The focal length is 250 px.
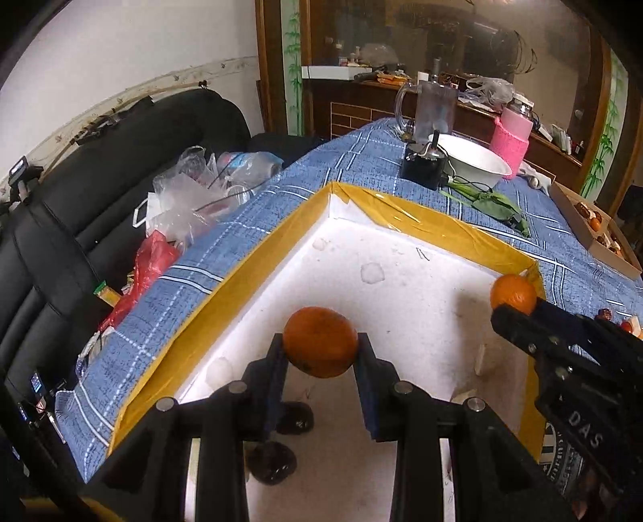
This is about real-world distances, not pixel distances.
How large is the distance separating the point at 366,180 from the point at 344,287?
16.5cm

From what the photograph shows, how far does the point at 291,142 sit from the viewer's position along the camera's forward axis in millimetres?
960

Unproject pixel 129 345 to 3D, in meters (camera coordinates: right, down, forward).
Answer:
(-0.152, 0.055, 0.149)

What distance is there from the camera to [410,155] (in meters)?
0.282

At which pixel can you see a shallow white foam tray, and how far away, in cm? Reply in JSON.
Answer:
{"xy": [401, 289], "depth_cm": 19.9}

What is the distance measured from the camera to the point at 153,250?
0.433 m

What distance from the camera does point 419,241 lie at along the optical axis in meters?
0.231

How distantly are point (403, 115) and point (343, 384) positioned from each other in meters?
0.924

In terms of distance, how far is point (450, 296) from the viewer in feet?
0.636

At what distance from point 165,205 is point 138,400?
2.043 feet

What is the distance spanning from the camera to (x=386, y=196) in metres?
0.222

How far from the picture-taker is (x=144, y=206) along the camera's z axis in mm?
623

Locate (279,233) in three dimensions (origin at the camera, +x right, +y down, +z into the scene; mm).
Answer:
(-32, -34, 189)

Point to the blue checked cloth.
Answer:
[241, 256]

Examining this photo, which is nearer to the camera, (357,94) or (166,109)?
(166,109)

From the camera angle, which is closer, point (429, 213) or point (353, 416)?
point (353, 416)

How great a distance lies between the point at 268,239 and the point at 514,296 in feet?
0.566

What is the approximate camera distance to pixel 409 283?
0.204 m

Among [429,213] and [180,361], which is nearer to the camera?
[180,361]
